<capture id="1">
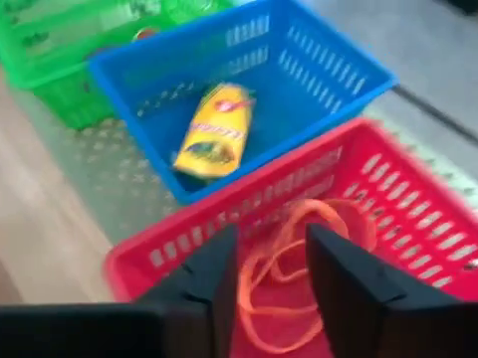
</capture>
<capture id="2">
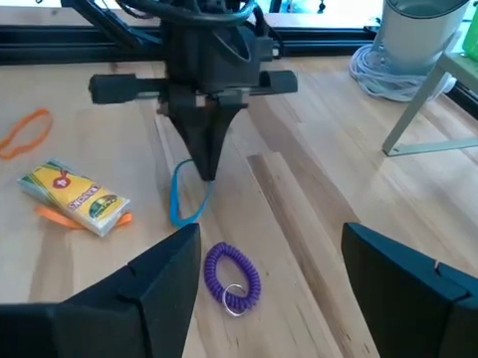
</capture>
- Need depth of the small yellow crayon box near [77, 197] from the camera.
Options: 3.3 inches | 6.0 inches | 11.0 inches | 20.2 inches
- 11.0 inches
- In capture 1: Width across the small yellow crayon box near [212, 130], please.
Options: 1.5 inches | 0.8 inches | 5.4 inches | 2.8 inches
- 1.5 inches
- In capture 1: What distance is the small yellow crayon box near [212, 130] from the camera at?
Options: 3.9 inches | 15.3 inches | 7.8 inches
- 7.8 inches
